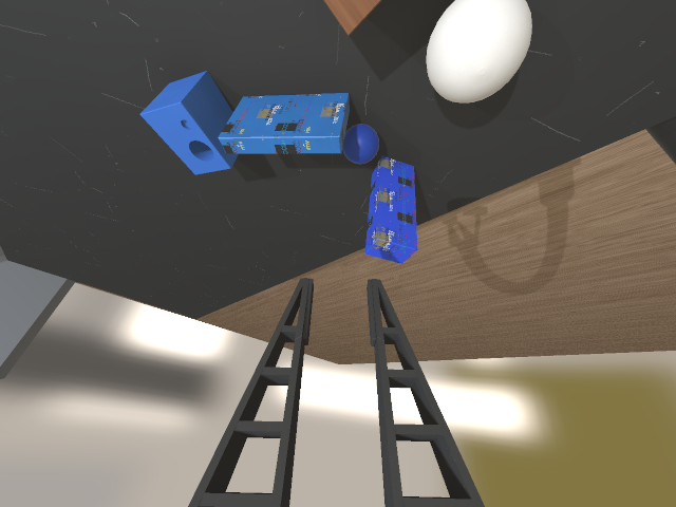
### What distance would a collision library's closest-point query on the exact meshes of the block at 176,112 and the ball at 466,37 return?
approx. 7.9 inches

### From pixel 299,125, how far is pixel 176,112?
approx. 4.3 inches

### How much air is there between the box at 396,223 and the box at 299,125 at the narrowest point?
approx. 2.6 inches

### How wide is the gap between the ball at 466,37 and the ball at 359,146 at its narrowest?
approx. 2.7 inches

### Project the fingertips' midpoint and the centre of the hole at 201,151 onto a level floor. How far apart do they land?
approx. 6.6 inches

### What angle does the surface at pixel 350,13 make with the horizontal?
approx. 0 deg

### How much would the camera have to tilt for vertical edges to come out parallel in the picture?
approx. 32 deg

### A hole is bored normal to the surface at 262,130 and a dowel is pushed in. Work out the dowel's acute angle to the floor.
approx. 0 deg

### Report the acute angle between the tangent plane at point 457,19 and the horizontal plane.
approx. 65 deg

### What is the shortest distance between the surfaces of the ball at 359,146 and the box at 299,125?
approx. 0.4 inches

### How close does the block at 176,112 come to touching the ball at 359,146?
approx. 4.6 inches

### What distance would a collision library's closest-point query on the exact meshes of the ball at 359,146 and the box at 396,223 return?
approx. 0.6 inches

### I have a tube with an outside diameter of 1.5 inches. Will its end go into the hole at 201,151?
no

